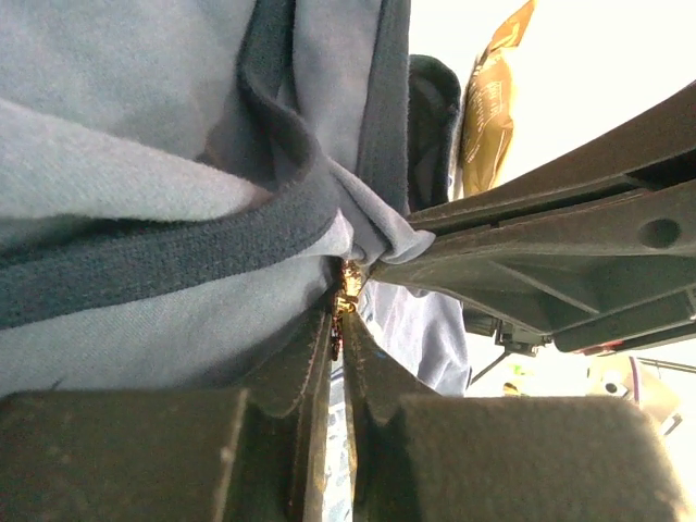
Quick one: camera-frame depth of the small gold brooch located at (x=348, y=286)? Approx. 13.5 cm
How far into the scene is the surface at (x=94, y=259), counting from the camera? Approx. 6.3 cm
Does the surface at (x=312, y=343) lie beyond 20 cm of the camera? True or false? False
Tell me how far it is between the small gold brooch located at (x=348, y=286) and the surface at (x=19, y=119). Approx. 9.8 cm
